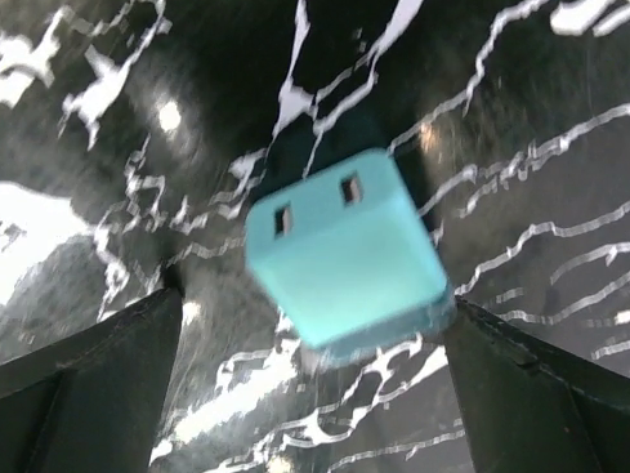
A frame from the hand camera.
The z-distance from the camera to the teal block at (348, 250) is 113 millimeters.
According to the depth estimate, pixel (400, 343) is 178 millimeters from the camera.
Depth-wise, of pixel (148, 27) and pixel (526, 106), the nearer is pixel (148, 27).
